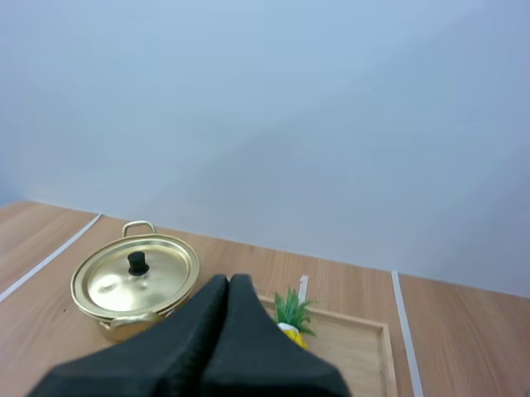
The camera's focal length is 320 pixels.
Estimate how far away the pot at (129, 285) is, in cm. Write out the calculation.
True size ~ 17.1 cm
Edges: (94, 318), (180, 239)
Apparent size = sqrt((180 - 94)**2 + (318 - 239)**2) = 117 px
Depth = focal length * true size / apparent size = 320 * 17.1 / 117 = 46.8 cm
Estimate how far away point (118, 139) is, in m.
0.59
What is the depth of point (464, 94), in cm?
43.7
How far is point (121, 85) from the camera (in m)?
0.53
